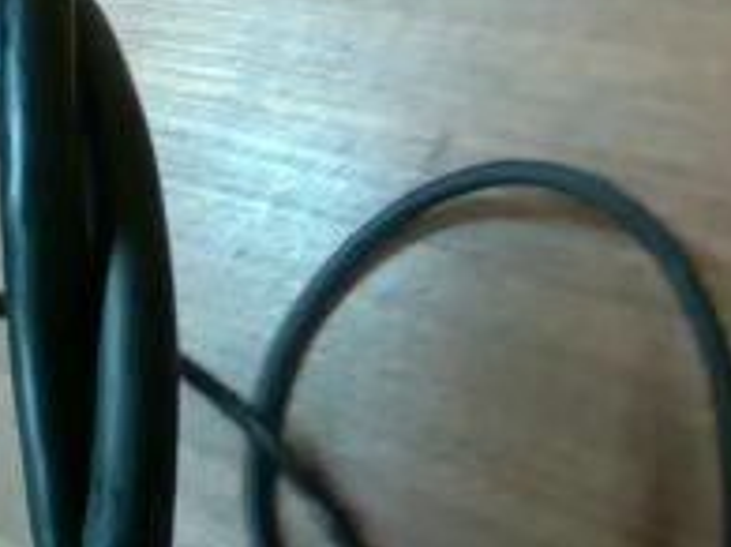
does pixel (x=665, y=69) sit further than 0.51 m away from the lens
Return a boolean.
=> false
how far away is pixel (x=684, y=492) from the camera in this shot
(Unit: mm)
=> 251 mm
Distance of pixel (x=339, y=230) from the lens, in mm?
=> 297 mm
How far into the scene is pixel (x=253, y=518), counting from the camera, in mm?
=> 286 mm
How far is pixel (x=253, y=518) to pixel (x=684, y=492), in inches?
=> 3.7 in
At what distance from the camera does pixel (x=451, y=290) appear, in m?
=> 0.281 m
